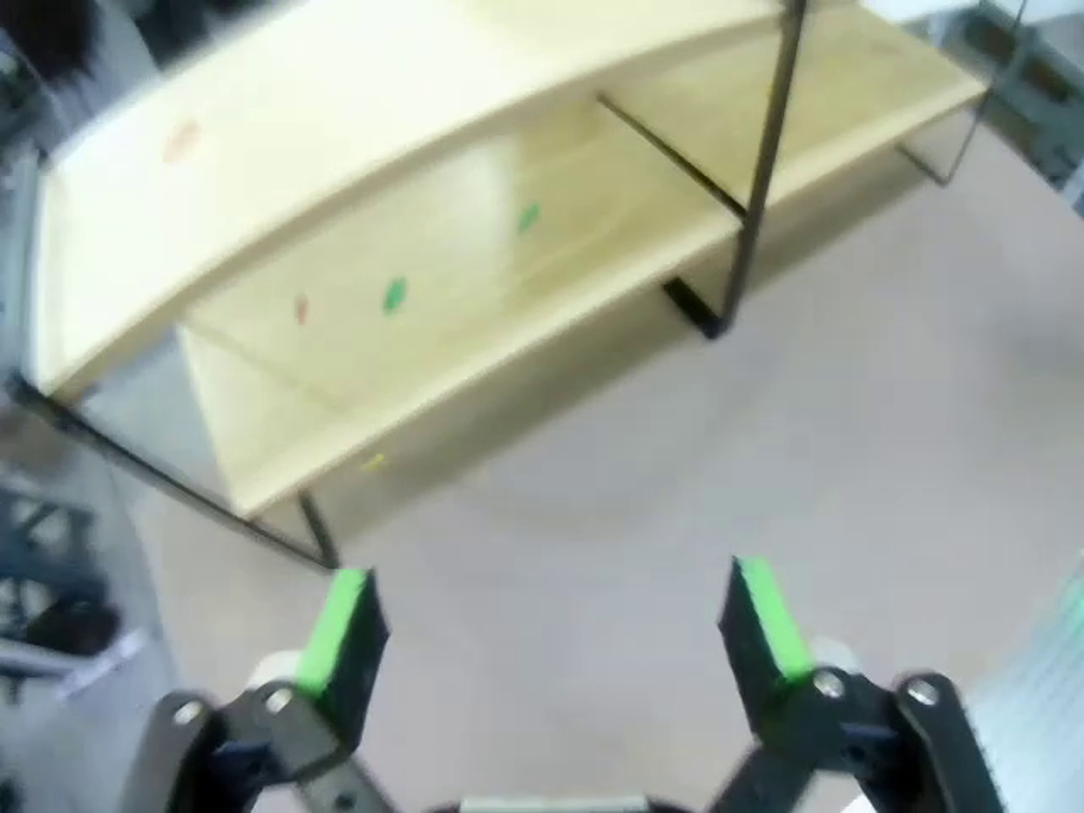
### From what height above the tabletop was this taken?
The camera is at 19.6 inches.

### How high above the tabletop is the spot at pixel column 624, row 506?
It's 0.0 inches up.

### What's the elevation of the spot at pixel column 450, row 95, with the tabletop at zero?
It's 13.5 inches up.

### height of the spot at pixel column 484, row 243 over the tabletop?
It's 6.2 inches up.

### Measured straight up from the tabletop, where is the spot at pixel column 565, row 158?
Its height is 6.2 inches.

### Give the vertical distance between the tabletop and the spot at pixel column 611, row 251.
Its height is 6.3 inches.

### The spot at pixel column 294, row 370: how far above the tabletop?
Its height is 6.3 inches.

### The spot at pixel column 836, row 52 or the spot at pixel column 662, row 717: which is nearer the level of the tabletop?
It's the spot at pixel column 662, row 717.

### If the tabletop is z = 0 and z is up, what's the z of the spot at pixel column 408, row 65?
It's 13.4 inches up.

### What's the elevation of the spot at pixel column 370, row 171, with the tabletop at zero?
It's 13.4 inches up.

